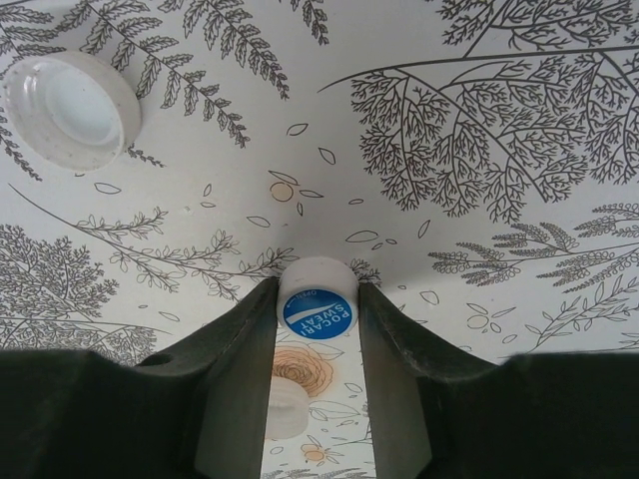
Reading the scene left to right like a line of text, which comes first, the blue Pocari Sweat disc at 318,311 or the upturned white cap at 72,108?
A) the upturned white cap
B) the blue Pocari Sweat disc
A
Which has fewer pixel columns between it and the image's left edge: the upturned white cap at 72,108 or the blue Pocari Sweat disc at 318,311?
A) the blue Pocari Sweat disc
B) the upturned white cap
B
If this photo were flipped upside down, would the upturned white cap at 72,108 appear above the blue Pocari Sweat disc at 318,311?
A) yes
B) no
B
